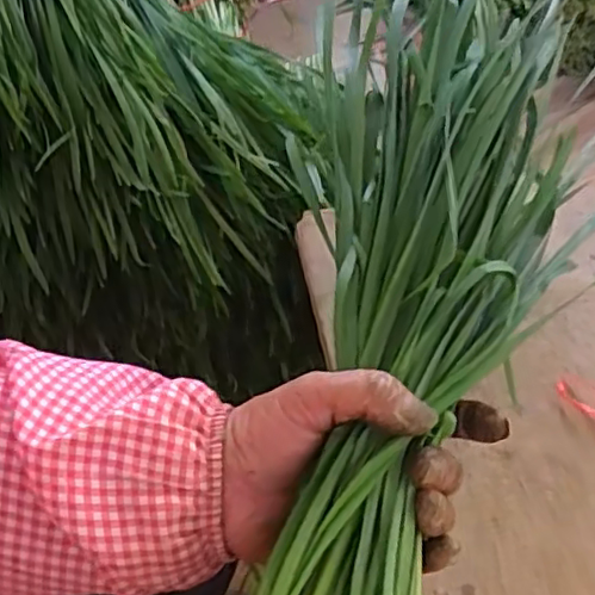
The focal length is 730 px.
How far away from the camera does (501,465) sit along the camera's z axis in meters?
0.431

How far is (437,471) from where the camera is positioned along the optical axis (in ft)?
0.947

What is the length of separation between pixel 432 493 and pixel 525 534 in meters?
0.151

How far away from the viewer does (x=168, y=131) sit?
2.070ft

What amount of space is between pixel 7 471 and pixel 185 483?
7.3 cm

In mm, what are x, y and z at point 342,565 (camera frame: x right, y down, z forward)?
(16, 103, 272)

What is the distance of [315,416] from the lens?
0.966 feet

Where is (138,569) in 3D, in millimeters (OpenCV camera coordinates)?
(-65, 111, 284)

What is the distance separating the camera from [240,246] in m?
0.698

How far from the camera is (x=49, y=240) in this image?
58.8 centimetres

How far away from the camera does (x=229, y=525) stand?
0.975ft

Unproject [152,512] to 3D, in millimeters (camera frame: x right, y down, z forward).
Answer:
(-60, 87, 283)

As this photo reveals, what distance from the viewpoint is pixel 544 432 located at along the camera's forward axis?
0.445 m

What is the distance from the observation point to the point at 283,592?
272 mm
